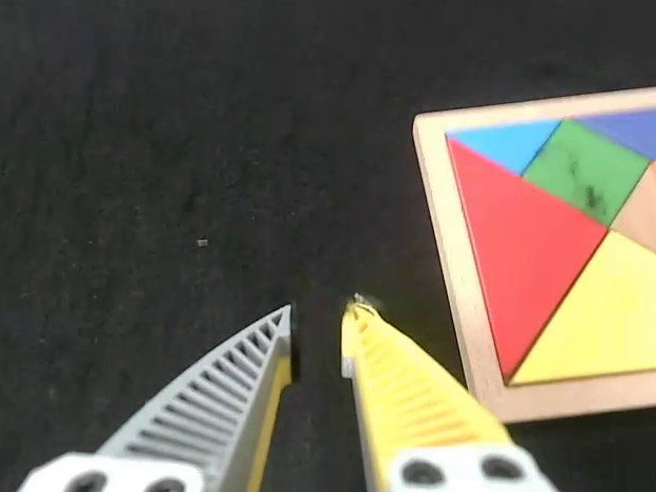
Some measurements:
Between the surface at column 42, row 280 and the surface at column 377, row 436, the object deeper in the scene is the surface at column 42, row 280.
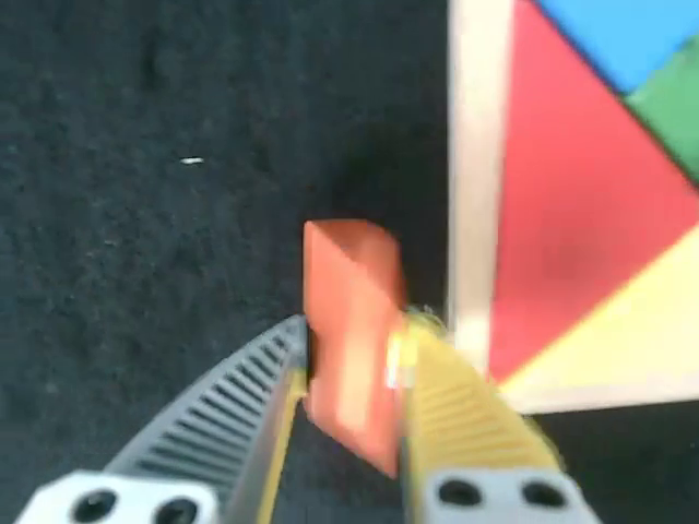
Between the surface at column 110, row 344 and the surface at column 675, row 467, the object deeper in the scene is the surface at column 675, row 467.
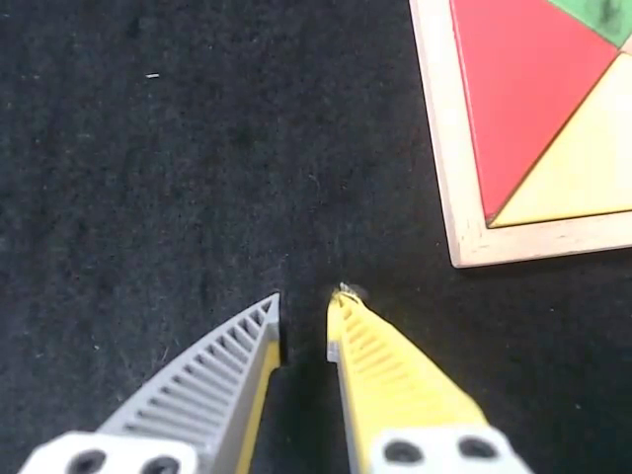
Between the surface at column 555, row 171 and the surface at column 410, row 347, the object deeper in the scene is the surface at column 555, row 171.
